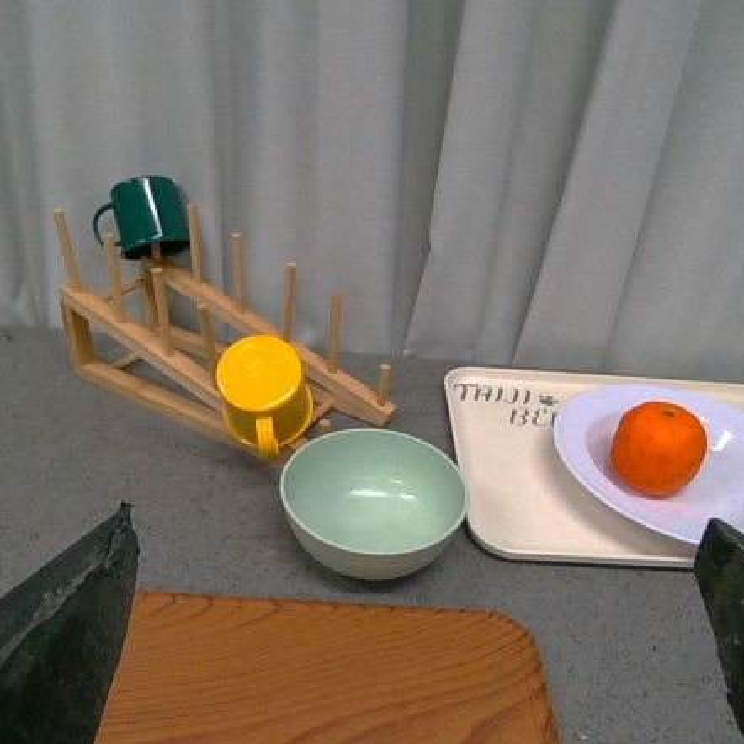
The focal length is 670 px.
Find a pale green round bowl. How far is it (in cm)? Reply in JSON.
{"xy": [371, 499], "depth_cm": 54.3}
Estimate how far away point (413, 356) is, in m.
0.78
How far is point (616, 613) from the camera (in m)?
0.47
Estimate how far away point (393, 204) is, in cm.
67.8
